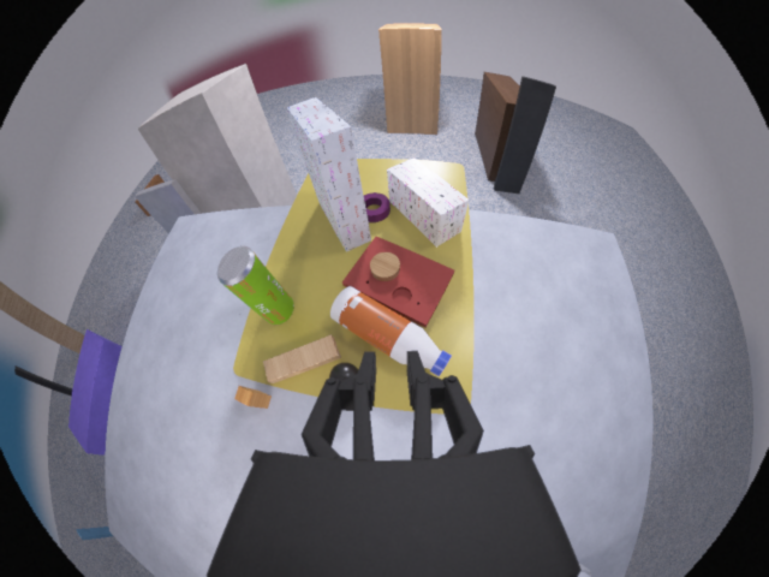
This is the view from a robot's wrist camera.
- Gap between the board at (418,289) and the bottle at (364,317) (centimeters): 0.9
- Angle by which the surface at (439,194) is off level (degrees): 0
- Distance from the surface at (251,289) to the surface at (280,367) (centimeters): 11.6
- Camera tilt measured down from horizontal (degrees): 62
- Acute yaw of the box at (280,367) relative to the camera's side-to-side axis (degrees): 23
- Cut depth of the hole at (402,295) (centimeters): 0.7
